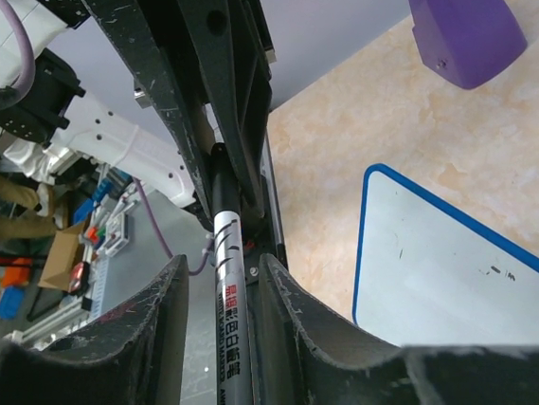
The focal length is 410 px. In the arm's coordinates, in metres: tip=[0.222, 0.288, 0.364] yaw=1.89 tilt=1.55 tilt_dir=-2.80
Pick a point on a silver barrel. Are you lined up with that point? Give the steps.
Silver barrel: at (234, 288)
Going straight down, the gripper lands at: (225, 261)
Gap right in the image ≈ 0.007 m
Gap up in the image ≈ -0.015 m
Image right, in the arm's axes = (cos(yaw), sin(yaw)) = (cos(1.89), sin(1.89)) = (-0.314, 0.949)
Image up, in the arm's axes = (-sin(yaw), cos(yaw)) = (-0.949, -0.314)
Move = gap right × image right + gap up × image up = 0.007 × (-0.314, 0.949) + (-0.015) × (-0.949, -0.314) = (0.012, 0.011) m
Goal = tip + move = (0.222, 0.288) + (0.012, 0.011) = (0.234, 0.299) m
Length of the move = √(0.012² + 0.011²) = 0.016 m
Lined up (within 0.02 m)? 0.016 < 0.02, so yes
